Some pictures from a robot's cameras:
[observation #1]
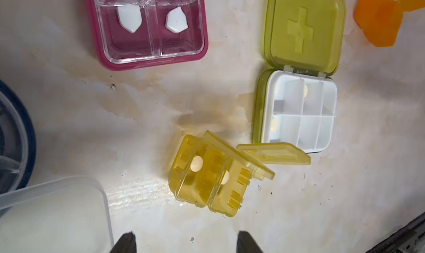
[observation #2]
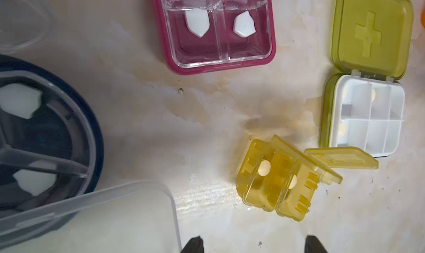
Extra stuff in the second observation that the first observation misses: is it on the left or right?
left
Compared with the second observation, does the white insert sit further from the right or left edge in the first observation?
right
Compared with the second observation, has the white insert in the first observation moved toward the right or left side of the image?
left
